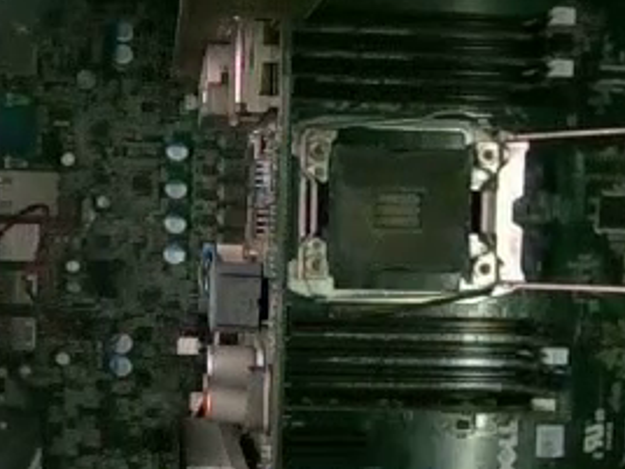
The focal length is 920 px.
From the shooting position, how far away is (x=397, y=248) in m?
0.386

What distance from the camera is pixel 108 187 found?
0.367 m

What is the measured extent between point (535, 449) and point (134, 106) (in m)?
0.219

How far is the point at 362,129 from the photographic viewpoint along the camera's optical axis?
1.264ft

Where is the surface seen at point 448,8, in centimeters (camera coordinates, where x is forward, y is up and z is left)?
(39.2, 9.2, -5.4)

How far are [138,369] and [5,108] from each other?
4.62 inches

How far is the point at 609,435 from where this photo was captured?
402mm

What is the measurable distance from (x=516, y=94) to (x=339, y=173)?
8.0 cm

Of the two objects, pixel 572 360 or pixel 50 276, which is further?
pixel 572 360

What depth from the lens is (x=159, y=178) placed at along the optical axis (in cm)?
37.1

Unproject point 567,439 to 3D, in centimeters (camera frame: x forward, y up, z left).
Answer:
(39.8, -8.6, -10.6)

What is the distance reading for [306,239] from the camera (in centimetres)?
37.7

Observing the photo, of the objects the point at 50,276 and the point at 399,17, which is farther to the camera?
the point at 399,17

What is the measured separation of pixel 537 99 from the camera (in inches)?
15.61

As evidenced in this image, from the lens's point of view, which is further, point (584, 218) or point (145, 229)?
point (584, 218)

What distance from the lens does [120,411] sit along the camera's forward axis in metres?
0.366

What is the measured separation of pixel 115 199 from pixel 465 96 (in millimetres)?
149

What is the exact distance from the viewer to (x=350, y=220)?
382mm

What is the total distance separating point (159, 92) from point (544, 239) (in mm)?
170

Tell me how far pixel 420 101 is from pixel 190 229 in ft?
0.354

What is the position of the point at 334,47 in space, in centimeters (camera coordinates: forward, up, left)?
(38.3, 7.5, -0.8)
